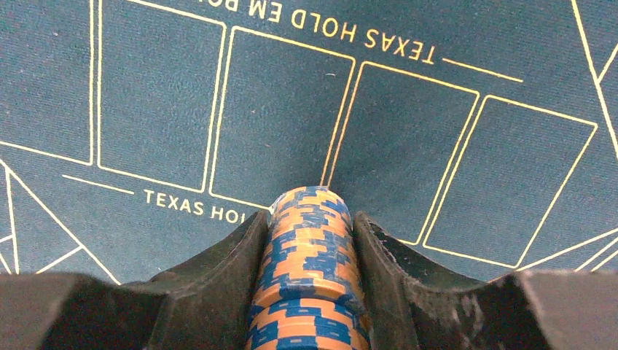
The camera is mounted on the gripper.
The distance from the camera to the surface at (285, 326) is 87 mm.
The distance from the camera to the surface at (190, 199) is 179 mm.
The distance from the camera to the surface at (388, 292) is 76 mm.
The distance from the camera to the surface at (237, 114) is 161 mm.
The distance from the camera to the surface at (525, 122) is 157 mm.
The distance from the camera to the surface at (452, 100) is 154 mm.
